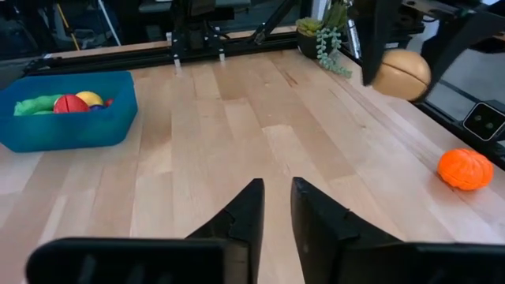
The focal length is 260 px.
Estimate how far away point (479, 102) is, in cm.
35.4
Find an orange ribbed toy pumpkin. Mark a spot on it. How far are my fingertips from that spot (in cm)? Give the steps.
Where the fingertips would meet: pixel (278, 189), depth ≈ 11.0 cm
Orange ribbed toy pumpkin: pixel (465, 168), depth ≈ 29.1 cm
Ahead = object depth - fingertip depth = 29.1 - 11.0 = 18.1 cm
Right of the fingertips ≈ 23.3 cm
Down from the fingertips ≈ 0.8 cm
Total distance = √(ahead² + right² + down²) = √(18.1² + 23.3² + 0.8²) = 29.5 cm
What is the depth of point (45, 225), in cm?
28.3
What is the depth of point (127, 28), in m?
0.831
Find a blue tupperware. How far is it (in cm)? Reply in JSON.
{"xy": [44, 132], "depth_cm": 35.5}
